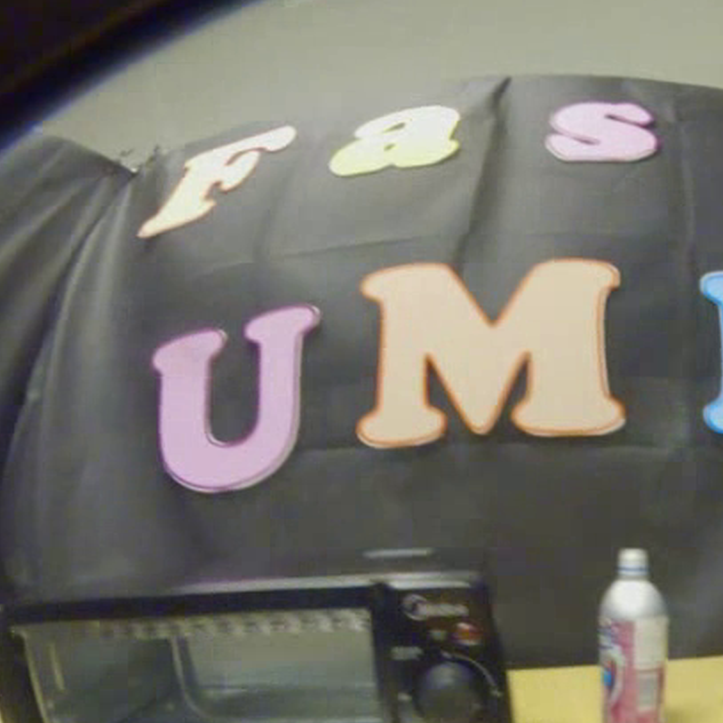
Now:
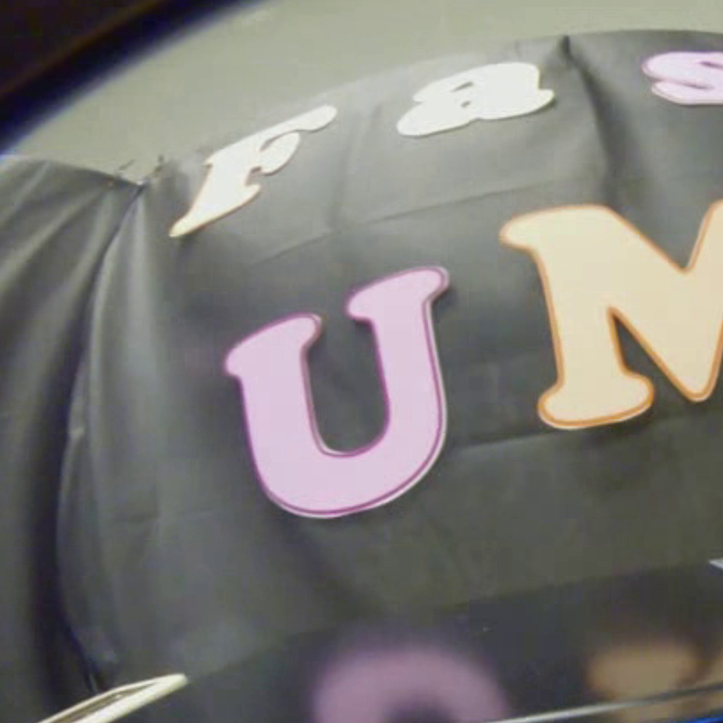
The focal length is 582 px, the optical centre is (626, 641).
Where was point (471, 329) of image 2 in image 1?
[334, 356]
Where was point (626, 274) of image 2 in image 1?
[445, 325]
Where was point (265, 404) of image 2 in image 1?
[175, 396]
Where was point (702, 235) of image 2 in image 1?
[517, 294]
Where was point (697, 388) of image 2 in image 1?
[480, 423]
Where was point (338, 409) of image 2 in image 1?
[226, 408]
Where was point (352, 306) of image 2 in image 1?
[248, 329]
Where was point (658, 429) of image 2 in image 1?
[450, 451]
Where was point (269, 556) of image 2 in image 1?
[159, 516]
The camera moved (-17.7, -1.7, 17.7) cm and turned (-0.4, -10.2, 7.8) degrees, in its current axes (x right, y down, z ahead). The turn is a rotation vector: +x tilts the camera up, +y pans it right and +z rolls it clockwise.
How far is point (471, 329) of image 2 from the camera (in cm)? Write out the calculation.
In image 1: (334, 356)
Lens distortion: too large to triangulate
Estimated depth ≈ 49.6 cm
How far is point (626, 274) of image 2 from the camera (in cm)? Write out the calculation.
In image 1: (445, 325)
Lens distortion: too large to triangulate
Estimated depth ≈ 48.0 cm
